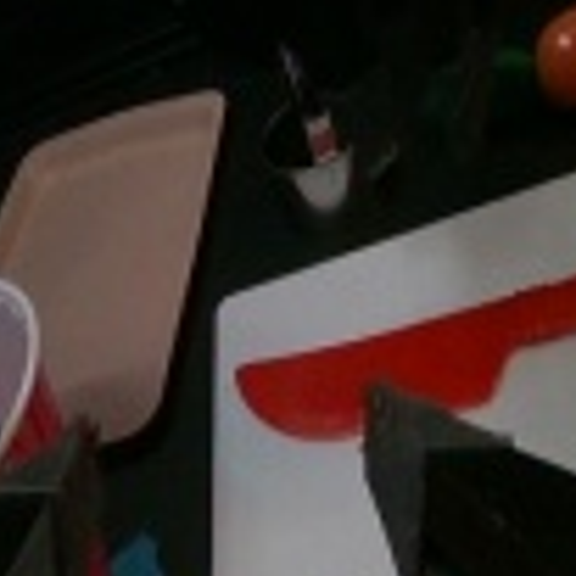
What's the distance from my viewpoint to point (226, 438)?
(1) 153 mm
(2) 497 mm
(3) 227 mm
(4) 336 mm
(4)

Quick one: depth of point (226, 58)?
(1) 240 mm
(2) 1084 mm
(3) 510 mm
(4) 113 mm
(3)

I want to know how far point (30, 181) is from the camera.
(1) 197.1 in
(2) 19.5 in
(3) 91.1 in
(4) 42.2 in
(2)

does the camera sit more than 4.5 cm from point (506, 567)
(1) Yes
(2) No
(1)

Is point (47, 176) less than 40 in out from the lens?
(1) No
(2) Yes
(2)

